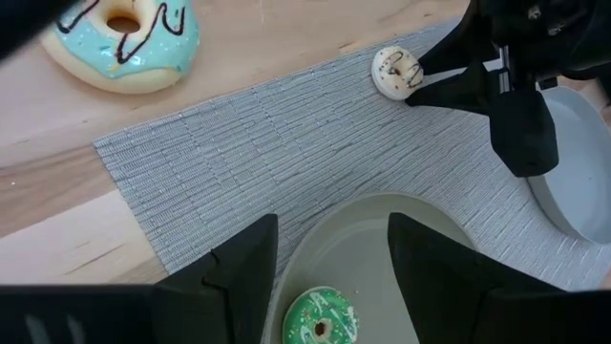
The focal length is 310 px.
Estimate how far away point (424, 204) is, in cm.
24.0
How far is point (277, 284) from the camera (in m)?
0.20
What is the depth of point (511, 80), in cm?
21.4
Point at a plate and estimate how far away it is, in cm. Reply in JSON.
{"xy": [571, 190], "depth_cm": 38.1}
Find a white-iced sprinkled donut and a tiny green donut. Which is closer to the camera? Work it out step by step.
White-iced sprinkled donut: at (397, 73), depth ≈ 27.2 cm
Tiny green donut: at (321, 320), depth ≈ 18.7 cm
Compare the depths: 18.7 < 27.2
Closer to the camera: tiny green donut
